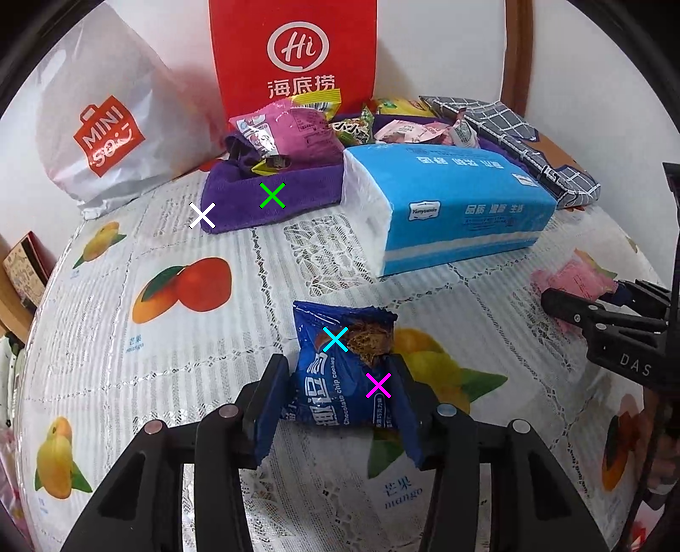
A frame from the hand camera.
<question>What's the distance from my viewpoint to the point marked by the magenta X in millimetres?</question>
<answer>around 101 mm</answer>
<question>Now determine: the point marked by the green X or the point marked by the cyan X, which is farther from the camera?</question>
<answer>the point marked by the green X</answer>
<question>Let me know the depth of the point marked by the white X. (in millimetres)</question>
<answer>around 193 mm</answer>
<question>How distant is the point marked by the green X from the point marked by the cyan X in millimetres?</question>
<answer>around 132 mm</answer>
